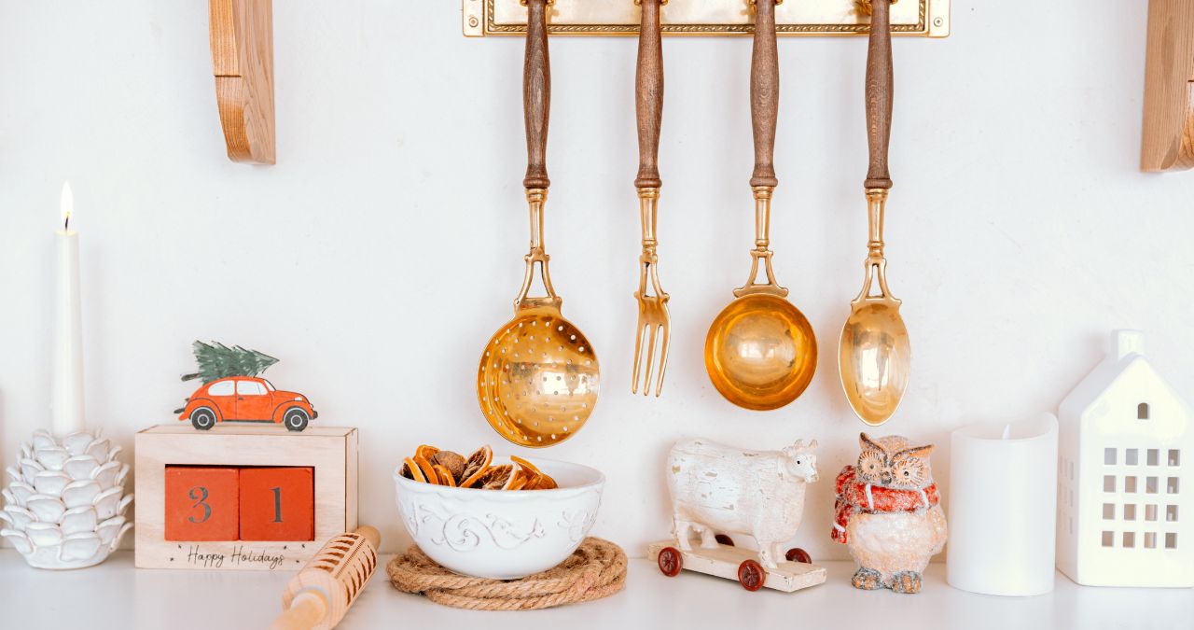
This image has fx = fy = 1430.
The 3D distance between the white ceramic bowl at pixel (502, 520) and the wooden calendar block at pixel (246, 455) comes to 21.8 cm.
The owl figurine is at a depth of 101.9 cm.
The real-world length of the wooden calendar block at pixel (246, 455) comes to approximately 16.2 cm.
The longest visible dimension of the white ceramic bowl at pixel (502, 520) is 12.9 cm.
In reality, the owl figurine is 7.9 cm wide.
